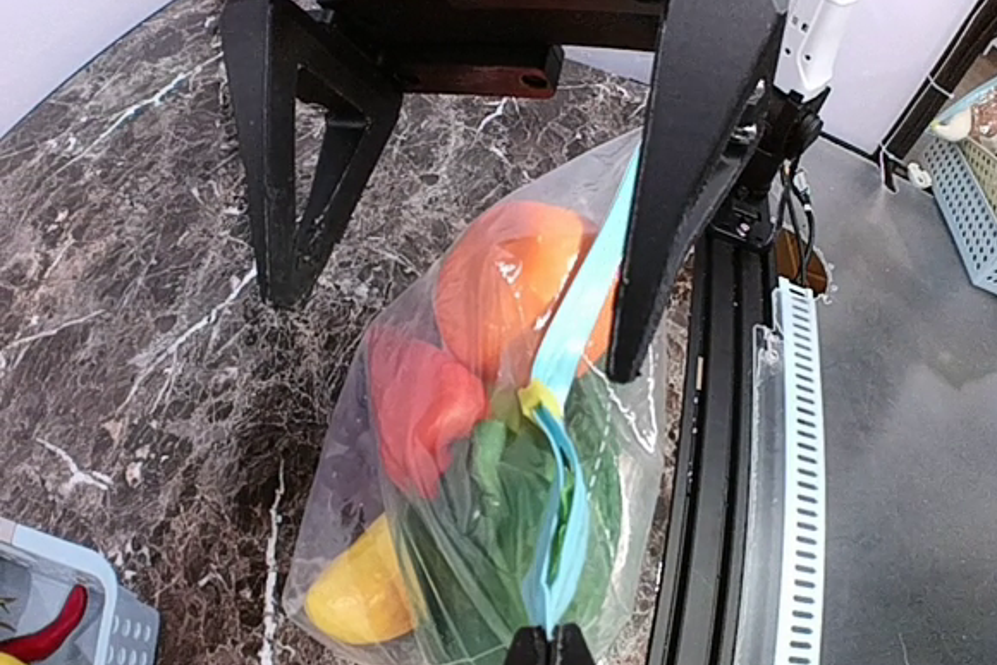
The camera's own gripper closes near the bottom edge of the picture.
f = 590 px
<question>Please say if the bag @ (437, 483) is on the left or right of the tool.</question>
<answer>Left.</answer>
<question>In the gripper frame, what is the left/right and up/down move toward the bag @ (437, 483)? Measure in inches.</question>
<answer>Left 1.3 in, then down 1.0 in.</answer>
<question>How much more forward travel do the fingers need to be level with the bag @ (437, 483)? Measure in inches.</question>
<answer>3.1 in.</answer>
